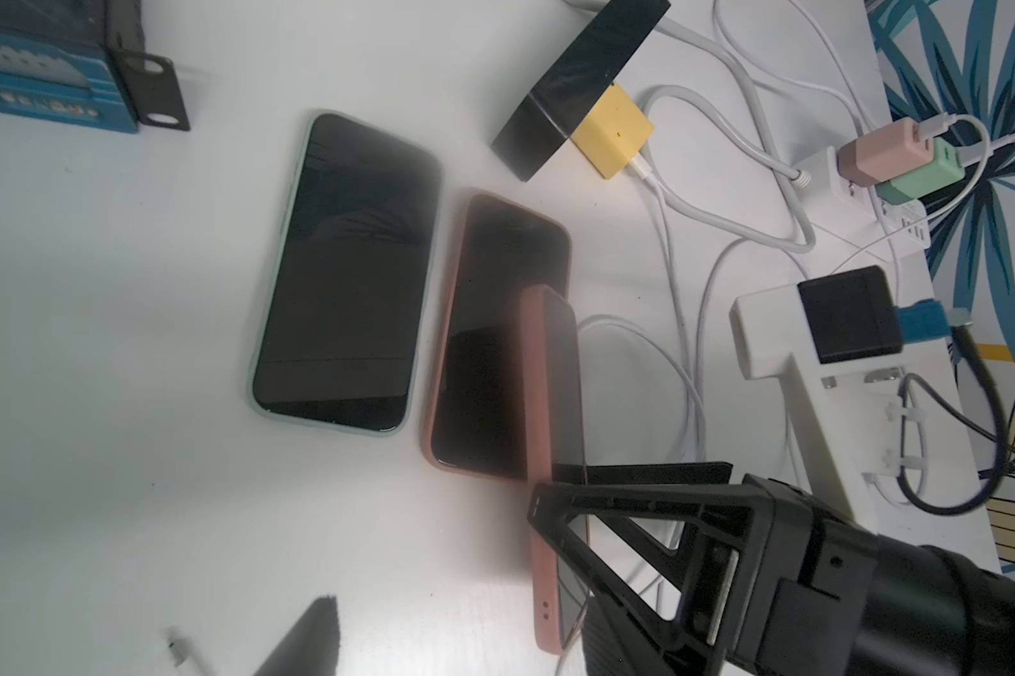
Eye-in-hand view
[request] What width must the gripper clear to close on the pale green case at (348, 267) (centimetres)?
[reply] 7.0 cm
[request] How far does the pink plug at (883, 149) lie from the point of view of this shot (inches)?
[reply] 13.5 in
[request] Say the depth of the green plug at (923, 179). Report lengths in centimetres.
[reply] 36.3 cm
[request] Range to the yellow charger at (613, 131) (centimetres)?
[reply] 27.4 cm
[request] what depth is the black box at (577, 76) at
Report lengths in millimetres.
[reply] 236 mm
